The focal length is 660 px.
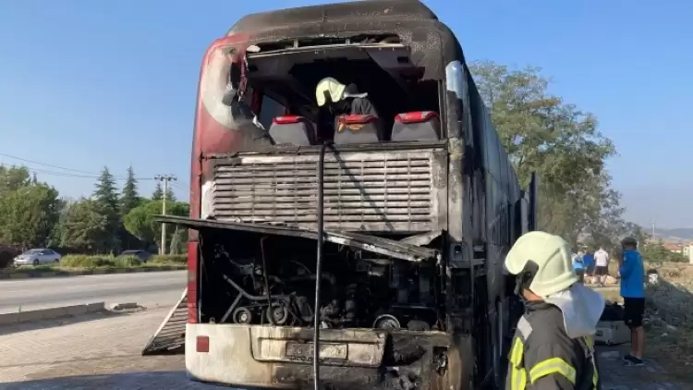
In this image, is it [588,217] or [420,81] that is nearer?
[420,81]

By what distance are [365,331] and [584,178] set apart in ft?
89.5

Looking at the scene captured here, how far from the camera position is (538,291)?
2.61 meters

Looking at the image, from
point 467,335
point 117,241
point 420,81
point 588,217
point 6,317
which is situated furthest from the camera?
point 117,241

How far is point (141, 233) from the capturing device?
65.6 metres

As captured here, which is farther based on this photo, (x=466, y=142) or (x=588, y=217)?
(x=588, y=217)

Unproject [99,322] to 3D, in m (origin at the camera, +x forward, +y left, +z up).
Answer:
(13.20, 4.92, -2.54)

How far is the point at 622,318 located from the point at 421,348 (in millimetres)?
6813

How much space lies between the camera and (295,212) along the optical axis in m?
5.33

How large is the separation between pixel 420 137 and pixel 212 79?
1.94m

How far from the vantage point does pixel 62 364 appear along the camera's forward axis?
8.90m

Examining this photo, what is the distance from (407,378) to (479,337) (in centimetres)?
85

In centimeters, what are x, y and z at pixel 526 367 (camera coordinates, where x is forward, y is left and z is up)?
(252, -68, -65)

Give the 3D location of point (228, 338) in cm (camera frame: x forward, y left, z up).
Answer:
(535, 95, -116)

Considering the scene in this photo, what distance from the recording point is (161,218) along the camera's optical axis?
5012 mm

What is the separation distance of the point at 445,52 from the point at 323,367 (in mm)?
2578

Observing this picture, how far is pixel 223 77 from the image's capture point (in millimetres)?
5762

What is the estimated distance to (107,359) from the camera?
9.28 metres

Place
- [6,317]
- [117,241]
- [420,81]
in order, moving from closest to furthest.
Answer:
[420,81] < [6,317] < [117,241]

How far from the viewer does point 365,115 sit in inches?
214

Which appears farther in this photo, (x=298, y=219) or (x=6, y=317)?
(x=6, y=317)

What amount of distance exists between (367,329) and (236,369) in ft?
3.65

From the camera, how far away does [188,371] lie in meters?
5.46
